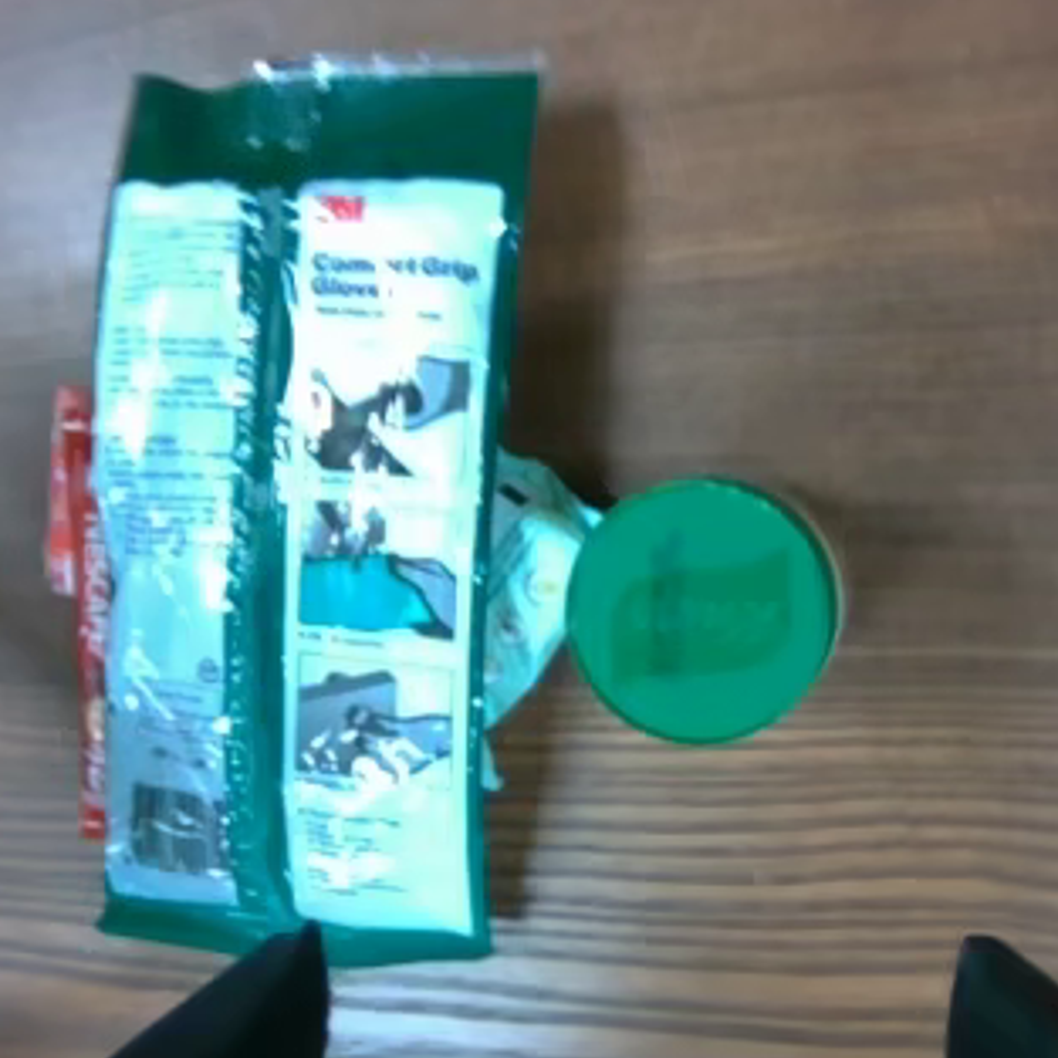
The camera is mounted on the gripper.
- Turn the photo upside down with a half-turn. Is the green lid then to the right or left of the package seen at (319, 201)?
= left
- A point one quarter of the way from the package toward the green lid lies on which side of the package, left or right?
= right
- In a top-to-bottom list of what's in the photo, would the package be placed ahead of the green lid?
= yes
